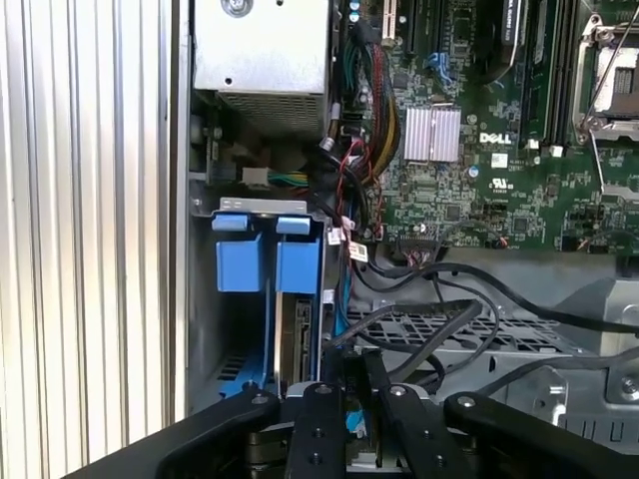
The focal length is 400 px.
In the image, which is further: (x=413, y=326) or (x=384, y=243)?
(x=384, y=243)

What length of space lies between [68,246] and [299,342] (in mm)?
264

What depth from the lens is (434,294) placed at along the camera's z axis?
0.35 meters

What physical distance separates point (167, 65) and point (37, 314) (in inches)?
10.14

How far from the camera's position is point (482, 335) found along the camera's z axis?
29.7 cm

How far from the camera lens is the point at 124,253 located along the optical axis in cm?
35.7

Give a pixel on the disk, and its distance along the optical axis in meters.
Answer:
(297, 344), 0.214 meters

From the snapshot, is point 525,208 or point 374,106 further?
point 525,208

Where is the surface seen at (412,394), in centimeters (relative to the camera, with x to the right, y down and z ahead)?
(2.6, 4.1, 10.7)

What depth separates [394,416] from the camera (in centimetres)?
9.4

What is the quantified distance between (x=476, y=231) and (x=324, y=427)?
11.31 inches

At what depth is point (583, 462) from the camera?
7.6cm

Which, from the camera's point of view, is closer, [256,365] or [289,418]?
[289,418]

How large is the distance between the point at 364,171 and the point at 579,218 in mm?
197

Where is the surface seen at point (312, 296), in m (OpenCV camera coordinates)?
(-0.004, 0.028, 0.210)

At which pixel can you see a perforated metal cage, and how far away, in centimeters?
(514, 333), 30.5 centimeters

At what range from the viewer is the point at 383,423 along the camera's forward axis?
103mm

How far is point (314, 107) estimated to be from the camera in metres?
0.21

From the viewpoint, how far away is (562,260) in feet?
1.15
